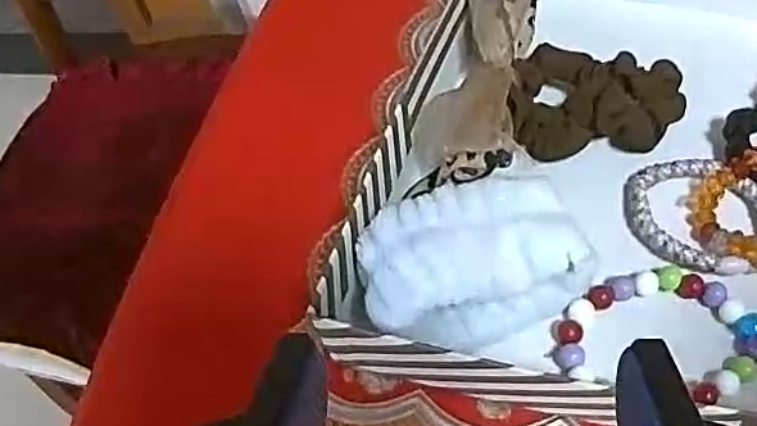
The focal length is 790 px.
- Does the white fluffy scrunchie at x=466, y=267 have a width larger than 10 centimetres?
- no
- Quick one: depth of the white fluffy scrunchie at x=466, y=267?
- 0.258 metres
